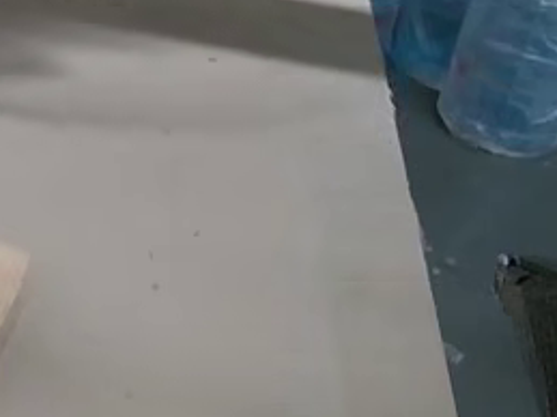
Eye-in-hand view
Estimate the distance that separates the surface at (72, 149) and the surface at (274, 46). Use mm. approximately 117 millimetres
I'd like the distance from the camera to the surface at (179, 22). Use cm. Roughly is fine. approximately 36 centimetres
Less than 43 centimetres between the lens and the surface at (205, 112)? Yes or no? yes
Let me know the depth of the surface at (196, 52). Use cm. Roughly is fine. approximately 34 centimetres
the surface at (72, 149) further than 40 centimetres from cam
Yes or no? no
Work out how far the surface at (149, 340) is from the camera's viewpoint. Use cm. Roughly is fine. approximately 21 centimetres
